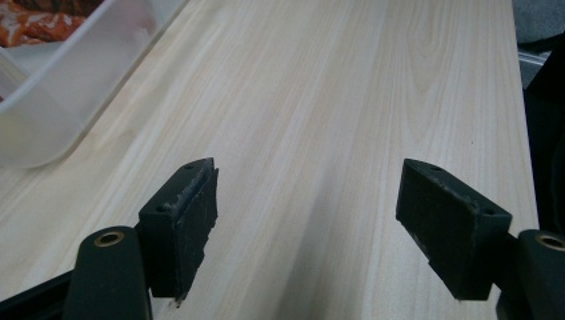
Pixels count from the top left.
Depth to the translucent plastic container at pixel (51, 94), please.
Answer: 135 mm
